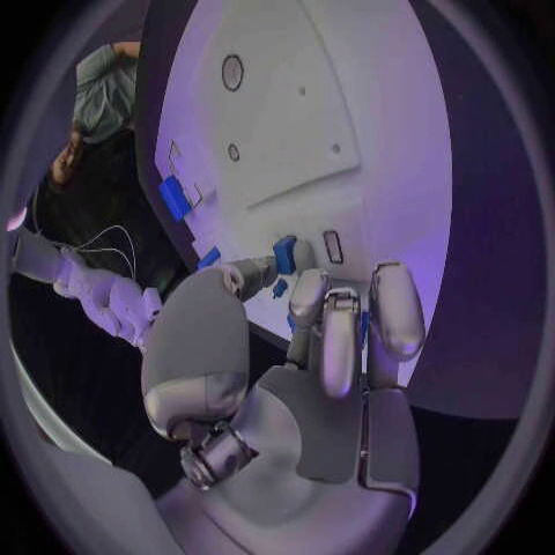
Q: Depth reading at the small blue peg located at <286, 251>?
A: 12.1 cm
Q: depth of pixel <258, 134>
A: 9.0 cm
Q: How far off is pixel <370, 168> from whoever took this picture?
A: 7.1 cm
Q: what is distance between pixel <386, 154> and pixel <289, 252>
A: 8.6 cm
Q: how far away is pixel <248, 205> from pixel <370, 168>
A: 10.5 cm
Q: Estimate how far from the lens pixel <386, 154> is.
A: 6.1 cm
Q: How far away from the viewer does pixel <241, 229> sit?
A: 17.6 cm
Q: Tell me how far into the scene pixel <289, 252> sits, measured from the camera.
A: 12.3 cm
